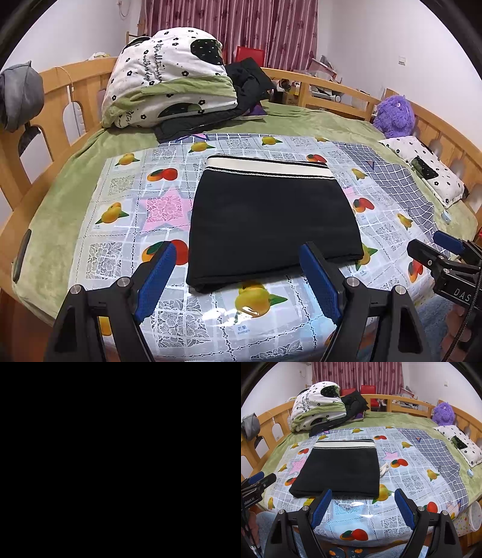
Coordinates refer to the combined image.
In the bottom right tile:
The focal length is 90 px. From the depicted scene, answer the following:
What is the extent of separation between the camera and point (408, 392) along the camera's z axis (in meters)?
1.477

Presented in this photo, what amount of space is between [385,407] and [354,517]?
2.080 metres

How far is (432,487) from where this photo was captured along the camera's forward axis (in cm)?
27.3

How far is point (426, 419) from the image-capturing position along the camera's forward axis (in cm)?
95.4

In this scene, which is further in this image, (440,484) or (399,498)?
(440,484)

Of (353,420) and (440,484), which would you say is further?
(353,420)

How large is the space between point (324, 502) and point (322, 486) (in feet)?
0.658

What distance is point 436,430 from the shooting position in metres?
0.745

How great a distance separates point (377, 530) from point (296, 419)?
3.269 feet

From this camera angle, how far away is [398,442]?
51.0cm

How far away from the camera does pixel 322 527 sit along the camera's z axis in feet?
0.687

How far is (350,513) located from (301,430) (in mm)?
983

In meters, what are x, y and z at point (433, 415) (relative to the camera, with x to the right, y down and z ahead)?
(1.048, -0.732, 0.940)

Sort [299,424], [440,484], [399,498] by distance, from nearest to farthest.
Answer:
[399,498], [440,484], [299,424]

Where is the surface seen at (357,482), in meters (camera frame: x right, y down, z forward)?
(-0.017, 0.053, 0.280)

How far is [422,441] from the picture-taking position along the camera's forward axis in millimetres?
510

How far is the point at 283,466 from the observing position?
403 mm
